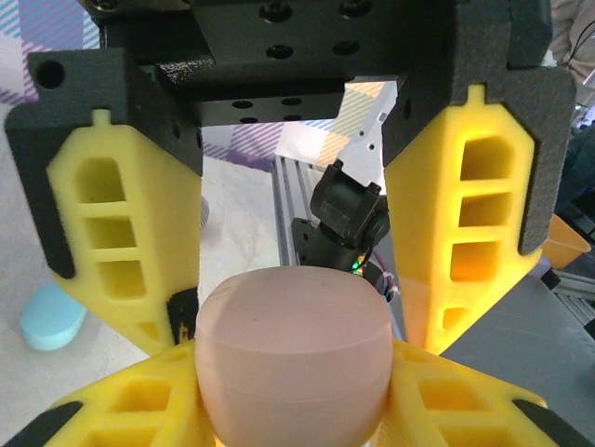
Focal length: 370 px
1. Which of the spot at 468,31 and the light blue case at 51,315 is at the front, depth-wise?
the spot at 468,31
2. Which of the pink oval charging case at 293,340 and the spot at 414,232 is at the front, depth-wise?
the pink oval charging case at 293,340
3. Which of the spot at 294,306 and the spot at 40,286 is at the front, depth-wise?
the spot at 294,306
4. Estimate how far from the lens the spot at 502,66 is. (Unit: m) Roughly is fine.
0.07 m
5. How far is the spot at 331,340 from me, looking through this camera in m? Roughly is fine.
0.06 m
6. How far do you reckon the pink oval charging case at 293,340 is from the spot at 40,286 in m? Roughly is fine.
0.36 m
